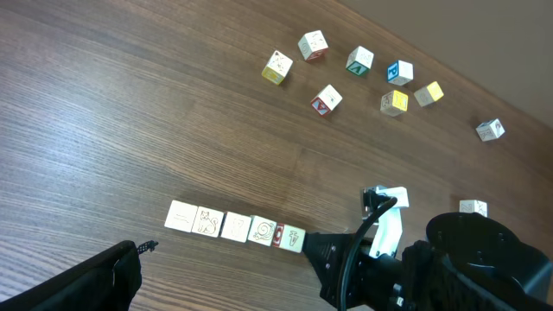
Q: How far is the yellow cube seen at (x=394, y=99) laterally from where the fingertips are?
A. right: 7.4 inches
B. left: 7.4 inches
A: A. right: 7.4 inches
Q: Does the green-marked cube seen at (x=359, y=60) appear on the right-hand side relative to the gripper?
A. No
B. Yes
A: B. Yes
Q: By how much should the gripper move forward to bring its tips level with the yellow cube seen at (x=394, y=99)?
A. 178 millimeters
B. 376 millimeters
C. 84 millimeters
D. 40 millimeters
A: B. 376 millimeters
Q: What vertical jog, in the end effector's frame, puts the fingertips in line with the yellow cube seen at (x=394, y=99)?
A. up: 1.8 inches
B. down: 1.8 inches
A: B. down: 1.8 inches
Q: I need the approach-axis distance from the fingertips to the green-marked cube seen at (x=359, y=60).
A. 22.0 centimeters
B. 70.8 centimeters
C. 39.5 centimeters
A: C. 39.5 centimeters
